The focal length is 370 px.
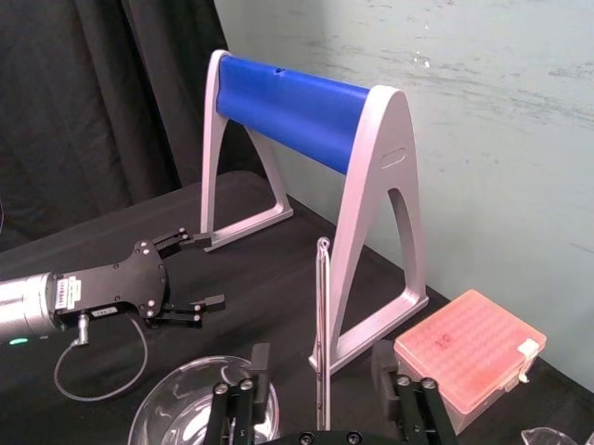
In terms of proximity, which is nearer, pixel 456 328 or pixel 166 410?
pixel 166 410

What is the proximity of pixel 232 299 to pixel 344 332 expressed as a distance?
0.154 meters

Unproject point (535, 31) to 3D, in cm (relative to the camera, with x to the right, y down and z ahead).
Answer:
(31.8, -26.6, 49.0)

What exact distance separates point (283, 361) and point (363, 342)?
89 mm

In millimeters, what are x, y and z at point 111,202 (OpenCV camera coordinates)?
(-557, -76, 1073)

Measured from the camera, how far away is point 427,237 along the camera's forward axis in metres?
0.816

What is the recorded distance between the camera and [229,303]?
477 mm

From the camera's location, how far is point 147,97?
922mm

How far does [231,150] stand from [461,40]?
2.371 ft

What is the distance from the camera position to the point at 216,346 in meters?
0.423

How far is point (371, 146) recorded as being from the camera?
268 mm

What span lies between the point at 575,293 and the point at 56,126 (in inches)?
49.01

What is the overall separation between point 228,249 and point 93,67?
0.673 meters

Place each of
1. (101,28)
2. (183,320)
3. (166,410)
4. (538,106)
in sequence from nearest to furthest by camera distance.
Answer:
(166,410) → (183,320) → (538,106) → (101,28)

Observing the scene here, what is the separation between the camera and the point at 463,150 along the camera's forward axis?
0.651 meters

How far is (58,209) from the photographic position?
3.644 feet

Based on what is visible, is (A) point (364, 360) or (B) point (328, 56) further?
(B) point (328, 56)

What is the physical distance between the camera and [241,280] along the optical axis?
511 mm

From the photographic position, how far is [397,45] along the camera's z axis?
680mm

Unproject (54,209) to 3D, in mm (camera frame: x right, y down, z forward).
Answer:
(-753, -59, 1107)

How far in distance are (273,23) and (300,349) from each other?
89.4cm

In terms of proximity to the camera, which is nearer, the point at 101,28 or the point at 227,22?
the point at 101,28

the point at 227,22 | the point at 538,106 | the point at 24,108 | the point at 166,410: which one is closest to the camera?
the point at 166,410
